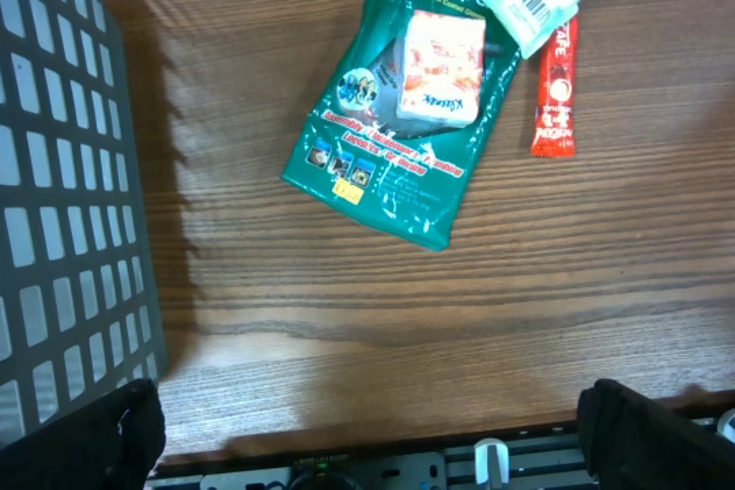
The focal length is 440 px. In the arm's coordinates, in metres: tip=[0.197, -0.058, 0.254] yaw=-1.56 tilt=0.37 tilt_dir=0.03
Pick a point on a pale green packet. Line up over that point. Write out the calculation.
Pale green packet: at (526, 27)
Going straight down, the gripper lands at: (377, 259)
Offset right in the image ~ 0.105 m
Offset up in the image ~ 0.172 m
Image right, in the arm's axes = (cos(yaw), sin(yaw)) = (cos(-1.56), sin(-1.56)) = (0.011, -1.000)
Image up, in the arm's axes = (-sin(yaw), cos(yaw)) = (1.000, 0.011)
Move = offset right * image right + offset up * image up = 0.105 * (0.011, -1.000) + 0.172 * (1.000, 0.011) = (0.173, -0.103) m
New position = tip + move = (0.197, -0.058) + (0.173, -0.103) = (0.370, -0.161) m
Distance to move = sqrt(0.173**2 + (-0.103)**2) = 0.201 m
Lined up before the move (within 0.02 m)? 0.201 >= 0.02, so no
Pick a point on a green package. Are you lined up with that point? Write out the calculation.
Green package: at (383, 164)
Going straight down, the gripper lands at: (377, 259)
Offset right in the image ~ 0.004 m
Offset up in the image ~ 0.076 m
Image right, in the arm's axes = (cos(yaw), sin(yaw)) = (cos(-1.56), sin(-1.56)) = (0.011, -1.000)
Image up, in the arm's axes = (-sin(yaw), cos(yaw)) = (1.000, 0.011)
Move = offset right * image right + offset up * image up = 0.004 * (0.011, -1.000) + 0.076 * (1.000, 0.011) = (0.076, -0.003) m
New position = tip + move = (0.197, -0.058) + (0.076, -0.003) = (0.273, -0.061) m
Distance to move = sqrt(0.076**2 + (-0.003)**2) = 0.076 m
Lined up (within 0.02 m)? 0.076 >= 0.02, so no
